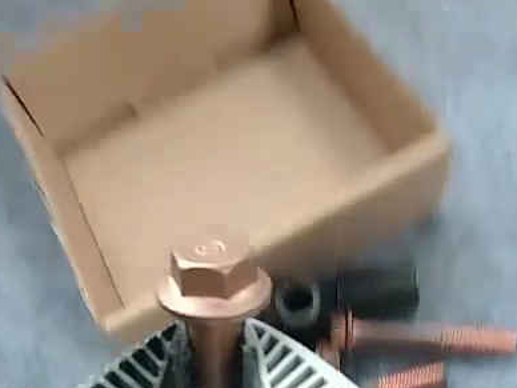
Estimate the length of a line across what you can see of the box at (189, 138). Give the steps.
Physical size ≈ 15.8 cm
Opposite edges: (45, 205), (374, 53)
Apparent size = √((374 - 45)² + (205 - 53)²) = 362 px
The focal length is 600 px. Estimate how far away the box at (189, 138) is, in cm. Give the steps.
Depth = focal length · physical size / apparent size = 600 · 15.8 / 362 = 26.2 cm
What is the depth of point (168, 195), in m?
0.30
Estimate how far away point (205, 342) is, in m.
0.12
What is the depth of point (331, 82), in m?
0.31
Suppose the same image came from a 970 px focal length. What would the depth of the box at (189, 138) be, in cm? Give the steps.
Depth = focal length · physical size / apparent size = 970 · 15.8 / 362 = 42.3 cm
